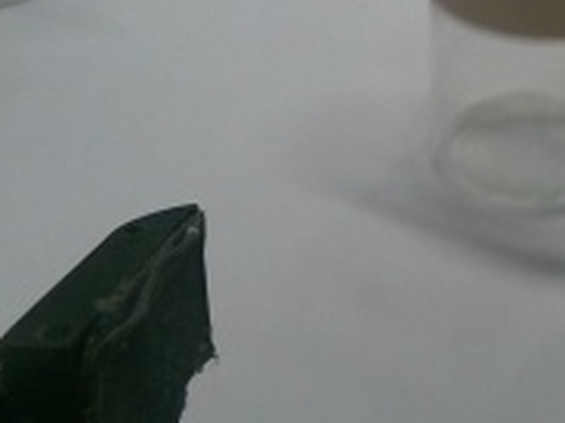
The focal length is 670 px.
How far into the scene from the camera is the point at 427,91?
0.322 m

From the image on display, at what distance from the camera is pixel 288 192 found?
0.280m

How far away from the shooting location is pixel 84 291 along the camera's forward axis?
78 mm

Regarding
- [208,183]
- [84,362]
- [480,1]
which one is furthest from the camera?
[208,183]

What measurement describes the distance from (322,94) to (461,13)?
0.124 meters

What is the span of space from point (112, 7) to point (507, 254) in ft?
0.976

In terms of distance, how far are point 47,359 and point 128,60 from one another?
329mm

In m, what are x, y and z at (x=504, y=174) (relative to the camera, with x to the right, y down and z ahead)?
(0.086, -0.014, 0.252)

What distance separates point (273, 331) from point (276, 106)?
0.135 metres

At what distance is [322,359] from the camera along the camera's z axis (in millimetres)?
217

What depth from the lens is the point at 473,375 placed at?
0.203m

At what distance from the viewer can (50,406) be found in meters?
0.070

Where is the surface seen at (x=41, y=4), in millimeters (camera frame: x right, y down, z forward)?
(-145, -128, 440)

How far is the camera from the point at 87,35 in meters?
0.402

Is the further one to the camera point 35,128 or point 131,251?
point 35,128

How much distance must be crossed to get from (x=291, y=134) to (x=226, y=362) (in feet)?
0.403

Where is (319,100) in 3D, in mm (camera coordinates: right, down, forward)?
(19, -54, 327)

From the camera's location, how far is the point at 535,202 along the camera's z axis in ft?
0.834

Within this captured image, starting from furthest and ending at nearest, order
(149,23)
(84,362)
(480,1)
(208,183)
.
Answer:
(149,23)
(208,183)
(480,1)
(84,362)

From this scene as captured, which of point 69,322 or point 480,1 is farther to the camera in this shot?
point 480,1

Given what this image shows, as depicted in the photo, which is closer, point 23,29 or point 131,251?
point 131,251

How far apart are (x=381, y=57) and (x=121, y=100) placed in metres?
0.133

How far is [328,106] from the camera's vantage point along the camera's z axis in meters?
0.323
